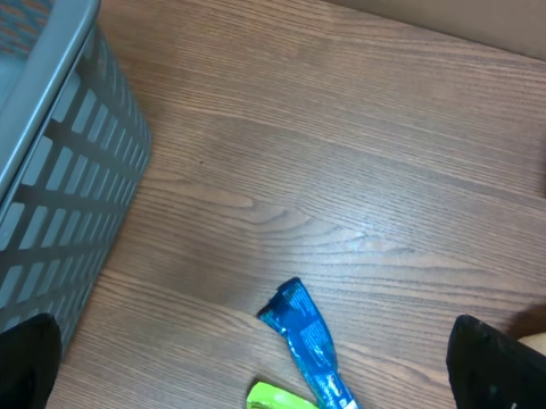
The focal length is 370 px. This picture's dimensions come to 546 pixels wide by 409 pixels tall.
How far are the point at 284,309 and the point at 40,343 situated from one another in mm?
320

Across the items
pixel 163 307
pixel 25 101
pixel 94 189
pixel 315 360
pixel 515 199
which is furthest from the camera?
pixel 515 199

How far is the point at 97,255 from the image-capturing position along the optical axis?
13.42 inches

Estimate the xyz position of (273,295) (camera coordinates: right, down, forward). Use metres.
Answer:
(0.000, 0.101, 0.409)

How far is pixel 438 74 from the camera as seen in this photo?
1.464 feet

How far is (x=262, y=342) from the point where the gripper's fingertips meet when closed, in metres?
0.332

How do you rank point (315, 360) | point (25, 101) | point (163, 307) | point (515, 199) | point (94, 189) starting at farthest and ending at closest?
point (515, 199) > point (163, 307) > point (315, 360) > point (94, 189) > point (25, 101)

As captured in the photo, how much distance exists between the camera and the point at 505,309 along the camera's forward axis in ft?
1.375

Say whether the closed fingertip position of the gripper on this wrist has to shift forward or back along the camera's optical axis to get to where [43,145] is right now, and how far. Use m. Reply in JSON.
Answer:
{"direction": "forward", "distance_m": 0.084}

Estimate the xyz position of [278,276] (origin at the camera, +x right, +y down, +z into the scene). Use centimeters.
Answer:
(0.5, 8.1, 41.3)

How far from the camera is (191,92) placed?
17.05 inches

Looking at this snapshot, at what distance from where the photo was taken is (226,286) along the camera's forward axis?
0.410m

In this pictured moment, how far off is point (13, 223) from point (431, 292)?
39.9 centimetres

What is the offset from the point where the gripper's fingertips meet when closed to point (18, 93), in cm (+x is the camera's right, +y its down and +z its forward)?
(-9.3, -7.8, 4.4)

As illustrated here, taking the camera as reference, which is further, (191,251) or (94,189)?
(191,251)

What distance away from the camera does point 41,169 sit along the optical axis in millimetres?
185

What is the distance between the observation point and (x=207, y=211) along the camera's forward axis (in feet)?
1.372

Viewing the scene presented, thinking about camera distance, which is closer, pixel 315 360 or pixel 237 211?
pixel 315 360

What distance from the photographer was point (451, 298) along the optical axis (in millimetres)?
418

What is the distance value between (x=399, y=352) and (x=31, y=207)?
0.382 m

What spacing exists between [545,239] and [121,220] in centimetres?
46.6

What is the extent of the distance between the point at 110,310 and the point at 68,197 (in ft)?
0.718

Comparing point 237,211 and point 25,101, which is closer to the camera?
point 25,101

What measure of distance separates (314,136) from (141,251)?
0.780 ft

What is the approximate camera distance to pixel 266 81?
1.437 feet

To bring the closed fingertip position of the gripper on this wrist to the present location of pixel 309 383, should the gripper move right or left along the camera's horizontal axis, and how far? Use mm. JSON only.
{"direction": "right", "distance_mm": 44}

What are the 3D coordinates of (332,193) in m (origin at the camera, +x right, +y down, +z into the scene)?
(0.067, -0.012, 0.426)
